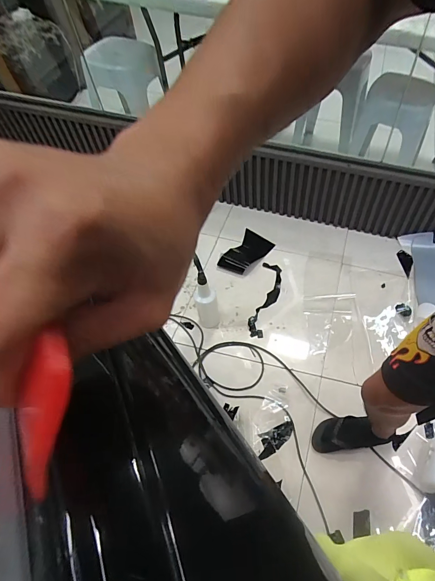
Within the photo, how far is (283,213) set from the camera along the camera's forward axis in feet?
5.639

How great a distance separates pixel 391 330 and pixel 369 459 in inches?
21.81

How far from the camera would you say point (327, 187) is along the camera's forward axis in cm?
156.5

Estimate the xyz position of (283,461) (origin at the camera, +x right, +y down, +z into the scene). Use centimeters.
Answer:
(22.2, 56.8, 96.0)

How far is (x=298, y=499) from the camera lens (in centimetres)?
87.3

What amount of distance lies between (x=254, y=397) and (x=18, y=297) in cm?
110.4

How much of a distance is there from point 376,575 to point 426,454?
0.854 m

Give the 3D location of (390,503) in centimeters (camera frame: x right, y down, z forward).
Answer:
(53.0, 65.1, 81.1)

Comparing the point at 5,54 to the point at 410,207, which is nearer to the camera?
the point at 410,207

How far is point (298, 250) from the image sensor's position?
1575 mm

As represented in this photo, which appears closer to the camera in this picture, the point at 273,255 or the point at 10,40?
the point at 273,255

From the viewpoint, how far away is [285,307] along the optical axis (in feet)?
4.482

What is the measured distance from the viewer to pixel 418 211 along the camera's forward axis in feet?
4.727

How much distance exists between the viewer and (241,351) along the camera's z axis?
1252 mm

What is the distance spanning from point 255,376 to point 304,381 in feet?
0.611

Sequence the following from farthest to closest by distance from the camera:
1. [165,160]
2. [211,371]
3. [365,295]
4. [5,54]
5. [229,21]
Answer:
[5,54] → [365,295] → [211,371] → [229,21] → [165,160]

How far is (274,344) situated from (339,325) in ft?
0.936

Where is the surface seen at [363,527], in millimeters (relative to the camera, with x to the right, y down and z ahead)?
(436, 706, 789)

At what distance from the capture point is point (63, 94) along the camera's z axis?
2484 millimetres

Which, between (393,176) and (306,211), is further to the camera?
(306,211)

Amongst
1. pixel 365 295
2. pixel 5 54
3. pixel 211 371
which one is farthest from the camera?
pixel 5 54

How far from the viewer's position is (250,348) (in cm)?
125.9

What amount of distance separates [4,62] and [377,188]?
182.1 centimetres
